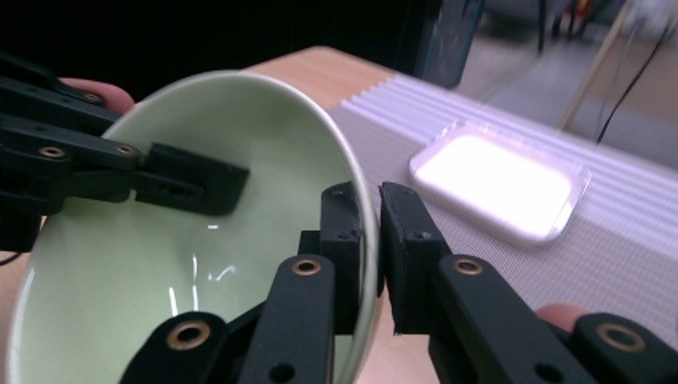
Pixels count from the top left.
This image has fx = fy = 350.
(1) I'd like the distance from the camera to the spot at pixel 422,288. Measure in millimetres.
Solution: 75 millimetres.
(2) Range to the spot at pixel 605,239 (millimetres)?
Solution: 306 millimetres.
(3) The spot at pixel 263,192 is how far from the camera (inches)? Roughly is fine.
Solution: 6 inches.
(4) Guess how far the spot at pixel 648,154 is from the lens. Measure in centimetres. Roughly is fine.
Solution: 158 centimetres.
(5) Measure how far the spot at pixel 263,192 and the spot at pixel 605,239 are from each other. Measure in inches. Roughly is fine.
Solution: 12 inches.
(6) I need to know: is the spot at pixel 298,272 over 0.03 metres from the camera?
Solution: Yep.
